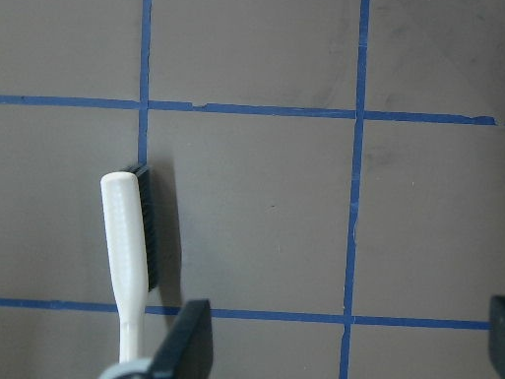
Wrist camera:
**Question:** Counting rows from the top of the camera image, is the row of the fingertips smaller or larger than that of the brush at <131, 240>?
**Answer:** The row number is larger for the fingertips.

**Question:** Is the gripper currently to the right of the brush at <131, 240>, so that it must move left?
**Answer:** Yes.

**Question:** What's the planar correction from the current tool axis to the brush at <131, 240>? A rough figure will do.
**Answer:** Move the gripper 20 centimetres left and 7 centimetres down.

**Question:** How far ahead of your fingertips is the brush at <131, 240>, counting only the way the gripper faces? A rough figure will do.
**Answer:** 30 centimetres along the approach axis.

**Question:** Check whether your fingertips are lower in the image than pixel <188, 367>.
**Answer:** No.

